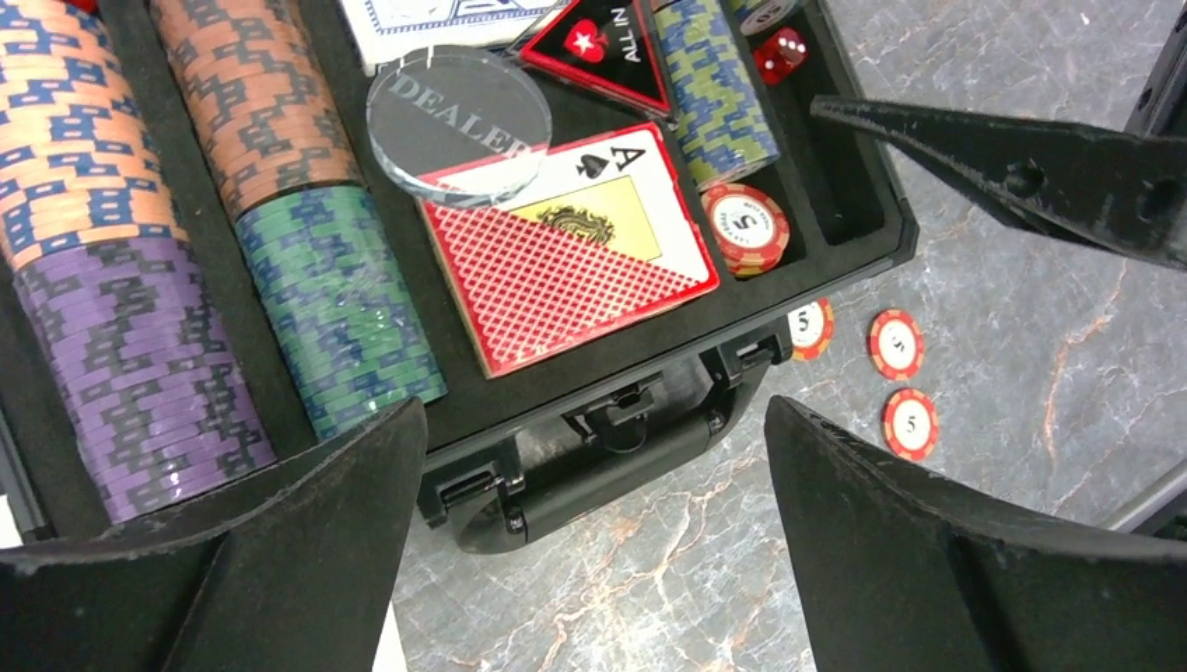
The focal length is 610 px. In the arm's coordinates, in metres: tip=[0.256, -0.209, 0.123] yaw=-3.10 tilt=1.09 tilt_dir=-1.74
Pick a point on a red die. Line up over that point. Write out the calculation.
Red die: pixel (780, 55)
Where the gripper would land: (537, 421)
Error right in the image ≈ 0.113 m
Error up in the image ≈ 0.164 m
Image right, in the arm's axes = (cos(yaw), sin(yaw)) = (cos(-3.10), sin(-3.10)) = (-0.999, -0.042)
Image up, in the arm's axes = (-sin(yaw), cos(yaw)) = (0.042, -0.999)
Move = error right × image right + error up × image up = 0.113 × (-0.999, -0.042) + 0.164 × (0.042, -0.999) = (-0.106, -0.169) m
Target = tip + move = (0.256, -0.209) + (-0.106, -0.169) = (0.150, -0.378) m
Distance to move = √((-0.106)² + (-0.169)²) = 0.199 m
Already lined up (within 0.02 m)? 0.199 ≥ 0.02, so no
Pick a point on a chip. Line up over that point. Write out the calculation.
Chip: pixel (896, 336)
Where the gripper would land: (537, 421)
Error right in the image ≈ 0.221 m
Error up in the image ≈ 0.050 m
Image right, in the arm's axes = (cos(yaw), sin(yaw)) = (cos(-3.10), sin(-3.10)) = (-0.999, -0.042)
Image up, in the arm's axes = (-sin(yaw), cos(yaw)) = (0.042, -0.999)
Move = error right × image right + error up × image up = 0.221 × (-0.999, -0.042) + 0.050 × (0.042, -0.999) = (-0.219, -0.059) m
Target = tip + move = (0.256, -0.209) + (-0.219, -0.059) = (0.037, -0.268) m
Distance to move = √((-0.219)² + (-0.059)²) = 0.227 m
Already lined up (within 0.02 m)? 0.227 ≥ 0.02, so no
